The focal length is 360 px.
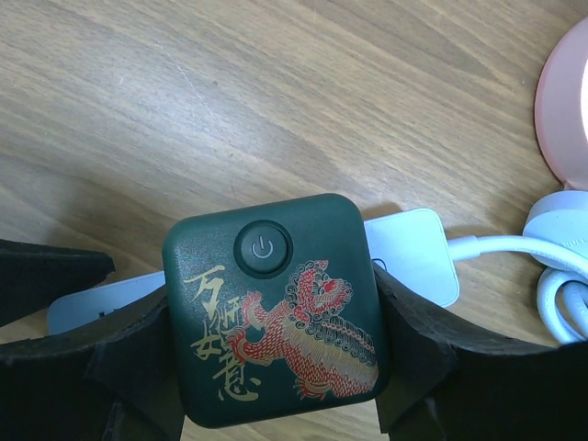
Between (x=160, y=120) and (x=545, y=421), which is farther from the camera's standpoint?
(x=160, y=120)

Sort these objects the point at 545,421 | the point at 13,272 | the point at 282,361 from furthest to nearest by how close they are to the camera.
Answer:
the point at 13,272
the point at 282,361
the point at 545,421

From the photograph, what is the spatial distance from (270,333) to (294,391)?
1.6 centimetres

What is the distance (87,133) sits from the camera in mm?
171

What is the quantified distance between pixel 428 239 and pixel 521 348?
9.9 centimetres

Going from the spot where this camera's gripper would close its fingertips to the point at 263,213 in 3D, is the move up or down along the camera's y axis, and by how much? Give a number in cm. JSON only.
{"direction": "up", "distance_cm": 2.2}

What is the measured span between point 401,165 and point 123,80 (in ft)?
0.46

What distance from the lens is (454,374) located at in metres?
0.06

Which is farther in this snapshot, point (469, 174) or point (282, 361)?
point (469, 174)

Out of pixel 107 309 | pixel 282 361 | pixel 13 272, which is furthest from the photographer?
pixel 107 309

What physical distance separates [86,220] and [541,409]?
0.615 feet

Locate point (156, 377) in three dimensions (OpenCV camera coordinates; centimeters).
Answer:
(-3.6, 4.0, 9.4)

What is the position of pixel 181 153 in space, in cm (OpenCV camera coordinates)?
(-5.5, -3.3, 17.4)

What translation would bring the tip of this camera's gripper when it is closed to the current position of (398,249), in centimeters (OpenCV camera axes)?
(5.0, -0.8, 0.9)

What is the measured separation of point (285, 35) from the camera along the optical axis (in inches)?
6.75

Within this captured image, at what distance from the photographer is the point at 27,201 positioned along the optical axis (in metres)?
0.17

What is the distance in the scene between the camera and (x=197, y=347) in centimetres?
9.4

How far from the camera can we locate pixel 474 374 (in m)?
0.05

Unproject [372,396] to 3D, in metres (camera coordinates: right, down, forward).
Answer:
(0.020, 0.045, 0.094)

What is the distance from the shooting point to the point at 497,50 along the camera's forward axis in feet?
0.58

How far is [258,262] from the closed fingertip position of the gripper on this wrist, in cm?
5.5

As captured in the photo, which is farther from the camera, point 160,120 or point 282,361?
point 160,120

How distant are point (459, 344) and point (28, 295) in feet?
0.51

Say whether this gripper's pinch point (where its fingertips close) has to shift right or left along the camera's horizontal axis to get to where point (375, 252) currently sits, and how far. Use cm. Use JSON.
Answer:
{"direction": "right", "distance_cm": 4.0}

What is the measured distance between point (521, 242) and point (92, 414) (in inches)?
7.09

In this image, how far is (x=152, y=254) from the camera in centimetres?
17.8

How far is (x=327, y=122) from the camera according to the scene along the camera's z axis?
176mm
